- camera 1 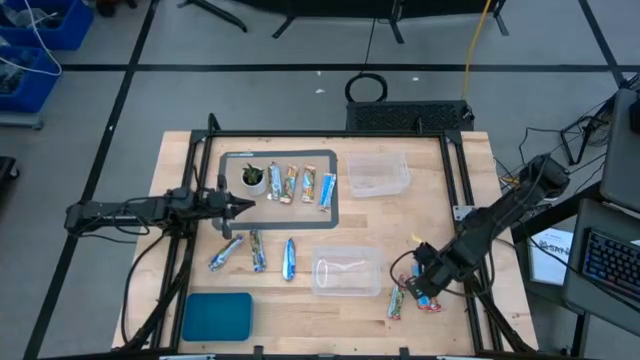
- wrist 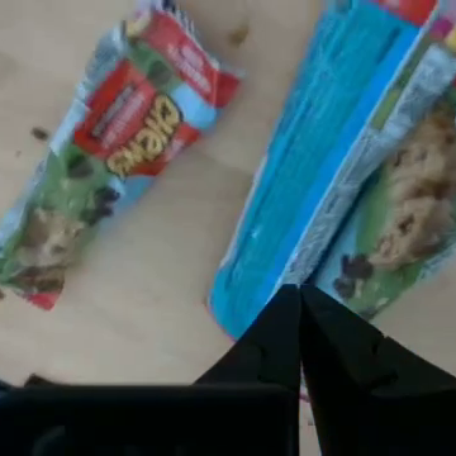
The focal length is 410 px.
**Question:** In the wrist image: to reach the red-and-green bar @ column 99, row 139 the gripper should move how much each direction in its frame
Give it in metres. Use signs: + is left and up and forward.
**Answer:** +0.064, +0.036, +0.044

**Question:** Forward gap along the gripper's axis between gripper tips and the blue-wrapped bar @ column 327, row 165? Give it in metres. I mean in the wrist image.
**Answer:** 0.027

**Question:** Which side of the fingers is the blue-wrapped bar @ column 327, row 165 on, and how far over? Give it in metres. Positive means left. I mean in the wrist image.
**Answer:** -0.010

